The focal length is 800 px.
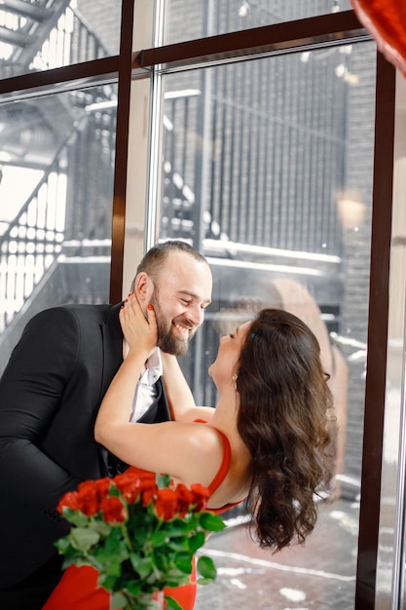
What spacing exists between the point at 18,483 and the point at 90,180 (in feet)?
5.23

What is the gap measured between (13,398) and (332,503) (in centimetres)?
108

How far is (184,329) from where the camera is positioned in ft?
7.66

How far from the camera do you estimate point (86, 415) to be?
2199mm

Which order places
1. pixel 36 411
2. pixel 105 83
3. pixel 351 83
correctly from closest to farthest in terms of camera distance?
pixel 36 411 < pixel 351 83 < pixel 105 83

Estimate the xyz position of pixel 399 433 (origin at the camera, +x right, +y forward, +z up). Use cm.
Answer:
(57, 233, -37)

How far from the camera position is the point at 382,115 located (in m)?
2.37

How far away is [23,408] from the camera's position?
6.95ft

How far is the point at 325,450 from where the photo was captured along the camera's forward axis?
2.24m

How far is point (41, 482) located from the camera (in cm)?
209

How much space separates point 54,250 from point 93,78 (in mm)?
747

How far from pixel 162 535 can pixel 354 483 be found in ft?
4.31

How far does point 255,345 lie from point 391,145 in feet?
2.59

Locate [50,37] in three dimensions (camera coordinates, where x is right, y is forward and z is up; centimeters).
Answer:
(-66, 347, 116)

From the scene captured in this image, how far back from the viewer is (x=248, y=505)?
207cm

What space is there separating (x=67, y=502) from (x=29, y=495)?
781mm

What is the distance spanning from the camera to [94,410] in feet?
7.29

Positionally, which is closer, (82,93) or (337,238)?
(337,238)

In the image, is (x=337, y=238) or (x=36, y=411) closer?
(x=36, y=411)

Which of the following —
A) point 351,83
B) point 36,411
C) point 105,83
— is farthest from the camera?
point 105,83

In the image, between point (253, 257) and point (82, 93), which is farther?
point (82, 93)

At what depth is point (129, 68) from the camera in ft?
9.94

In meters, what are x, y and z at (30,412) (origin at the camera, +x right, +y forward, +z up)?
(-0.46, 2.12, -0.29)
